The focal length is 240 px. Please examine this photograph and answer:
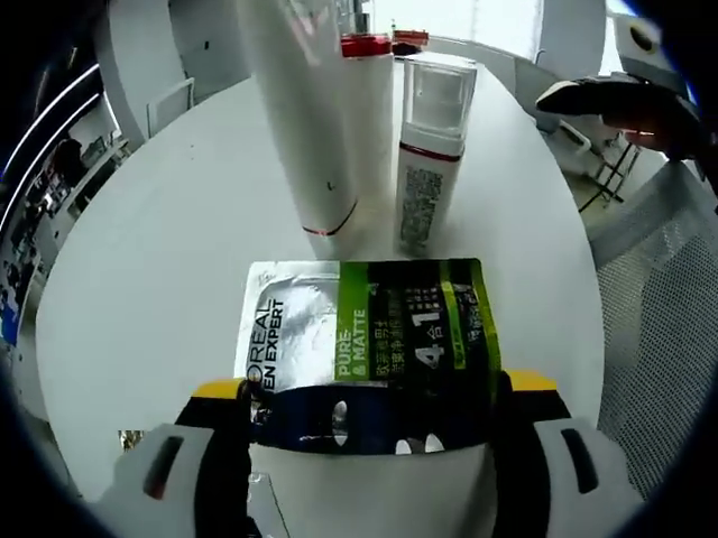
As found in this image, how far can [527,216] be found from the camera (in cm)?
18.0

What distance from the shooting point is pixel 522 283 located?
0.476ft

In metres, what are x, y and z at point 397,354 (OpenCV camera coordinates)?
(0.018, 0.047, 0.122)

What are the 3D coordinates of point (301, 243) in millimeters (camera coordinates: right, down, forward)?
(-46, -18, 170)

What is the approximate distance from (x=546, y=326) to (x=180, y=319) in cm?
27.1

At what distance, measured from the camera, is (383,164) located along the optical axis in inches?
5.91

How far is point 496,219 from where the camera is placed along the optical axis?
17.8 cm

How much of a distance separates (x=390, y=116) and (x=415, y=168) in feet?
0.220

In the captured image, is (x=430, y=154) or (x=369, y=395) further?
(x=369, y=395)

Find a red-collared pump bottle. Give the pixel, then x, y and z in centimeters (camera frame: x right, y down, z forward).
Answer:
[368,101], at (0.2, -9.0, 10.5)

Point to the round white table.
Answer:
(146, 235)

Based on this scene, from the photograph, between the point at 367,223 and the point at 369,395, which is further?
the point at 367,223

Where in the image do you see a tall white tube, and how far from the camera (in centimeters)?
(303, 112), 7.4 centimeters

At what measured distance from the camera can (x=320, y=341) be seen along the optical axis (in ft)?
0.418

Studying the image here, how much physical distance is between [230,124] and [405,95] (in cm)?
43.7

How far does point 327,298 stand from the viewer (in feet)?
0.466

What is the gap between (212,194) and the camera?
218 millimetres

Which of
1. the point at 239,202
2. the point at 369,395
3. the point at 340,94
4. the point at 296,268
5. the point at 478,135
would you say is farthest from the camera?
the point at 478,135

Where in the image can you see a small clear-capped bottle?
(429, 151)

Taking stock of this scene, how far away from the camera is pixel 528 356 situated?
11.7cm

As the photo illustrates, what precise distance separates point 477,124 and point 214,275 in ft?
1.295
